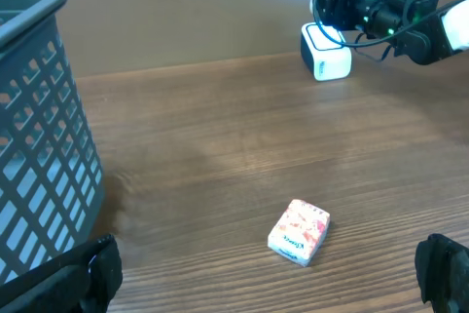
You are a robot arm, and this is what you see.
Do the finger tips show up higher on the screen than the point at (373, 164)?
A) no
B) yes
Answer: A
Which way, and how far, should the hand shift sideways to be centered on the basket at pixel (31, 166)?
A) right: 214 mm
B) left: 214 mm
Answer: B
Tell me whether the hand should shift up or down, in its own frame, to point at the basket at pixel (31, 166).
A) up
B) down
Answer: B
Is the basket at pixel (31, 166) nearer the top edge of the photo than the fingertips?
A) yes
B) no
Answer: A
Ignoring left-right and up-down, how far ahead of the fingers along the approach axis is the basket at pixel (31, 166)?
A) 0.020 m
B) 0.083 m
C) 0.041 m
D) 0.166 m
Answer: D
